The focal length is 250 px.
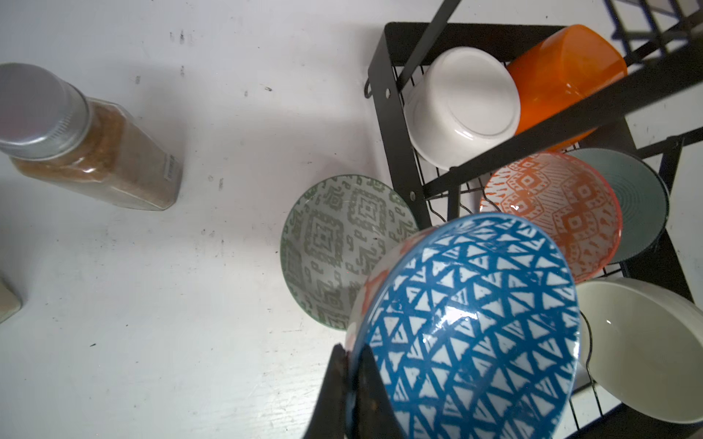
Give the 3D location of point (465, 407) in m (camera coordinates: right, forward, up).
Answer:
(0.062, 0.132, -0.097)

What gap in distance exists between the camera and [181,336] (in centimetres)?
21.1

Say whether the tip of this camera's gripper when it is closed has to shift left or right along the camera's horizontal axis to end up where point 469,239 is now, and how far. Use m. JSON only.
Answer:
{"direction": "right", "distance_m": 0.060}

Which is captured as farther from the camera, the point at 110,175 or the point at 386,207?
the point at 386,207

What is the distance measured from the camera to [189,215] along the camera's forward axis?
22.9cm

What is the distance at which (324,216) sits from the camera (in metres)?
0.238

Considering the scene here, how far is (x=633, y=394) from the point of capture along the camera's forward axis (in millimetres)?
239

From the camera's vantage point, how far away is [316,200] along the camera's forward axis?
8.50 inches

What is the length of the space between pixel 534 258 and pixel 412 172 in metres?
0.115

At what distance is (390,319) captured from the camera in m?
0.135

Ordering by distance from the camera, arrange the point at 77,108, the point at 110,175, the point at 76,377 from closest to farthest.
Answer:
the point at 77,108, the point at 110,175, the point at 76,377

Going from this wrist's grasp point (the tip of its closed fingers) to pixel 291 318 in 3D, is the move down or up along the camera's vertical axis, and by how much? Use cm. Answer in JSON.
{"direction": "down", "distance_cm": 4.1}

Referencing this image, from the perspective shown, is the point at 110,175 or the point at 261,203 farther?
the point at 261,203

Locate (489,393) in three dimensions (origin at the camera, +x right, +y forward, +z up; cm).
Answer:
(7.4, 13.2, -9.0)

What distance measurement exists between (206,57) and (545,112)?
35.4 cm

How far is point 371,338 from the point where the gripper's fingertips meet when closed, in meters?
0.036

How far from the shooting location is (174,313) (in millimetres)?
213

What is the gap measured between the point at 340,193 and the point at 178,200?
0.151 metres

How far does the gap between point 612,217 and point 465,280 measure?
161 mm

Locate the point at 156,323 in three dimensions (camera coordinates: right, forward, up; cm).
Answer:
(-16.4, 20.9, -8.6)

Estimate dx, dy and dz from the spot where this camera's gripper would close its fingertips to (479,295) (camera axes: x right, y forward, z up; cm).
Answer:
(7.4, 4.7, 0.7)

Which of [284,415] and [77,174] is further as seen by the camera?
[284,415]

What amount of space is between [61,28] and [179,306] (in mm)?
270

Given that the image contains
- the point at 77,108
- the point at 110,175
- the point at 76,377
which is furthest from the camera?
the point at 76,377

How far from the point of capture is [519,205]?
11.07 inches

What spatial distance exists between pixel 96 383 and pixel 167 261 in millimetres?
96

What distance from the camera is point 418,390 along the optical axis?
0.135 metres
